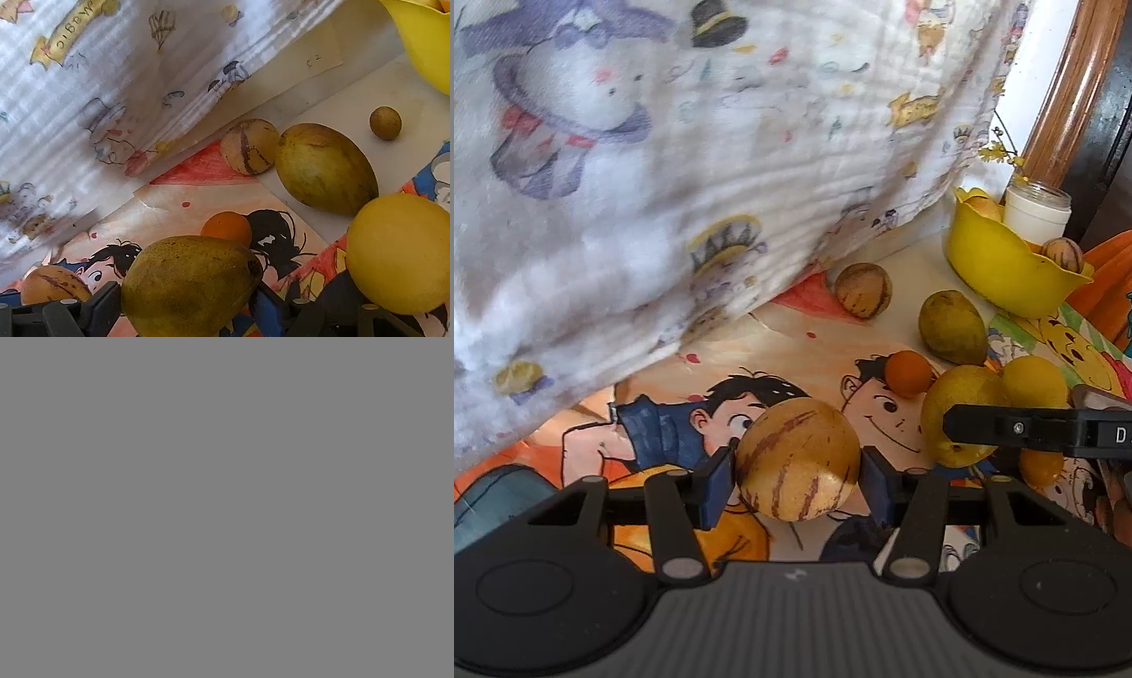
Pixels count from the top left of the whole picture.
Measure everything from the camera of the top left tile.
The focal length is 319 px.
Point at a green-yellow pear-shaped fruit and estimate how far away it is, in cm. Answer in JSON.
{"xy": [190, 290], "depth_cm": 12.0}
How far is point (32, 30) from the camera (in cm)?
16.3
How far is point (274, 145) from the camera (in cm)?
24.3
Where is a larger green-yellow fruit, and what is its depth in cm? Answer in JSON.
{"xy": [326, 169], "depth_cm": 16.7}
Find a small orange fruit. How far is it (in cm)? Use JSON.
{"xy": [226, 229], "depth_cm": 19.9}
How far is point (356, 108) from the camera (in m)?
0.252
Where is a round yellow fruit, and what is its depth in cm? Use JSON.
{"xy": [405, 252], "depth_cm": 10.5}
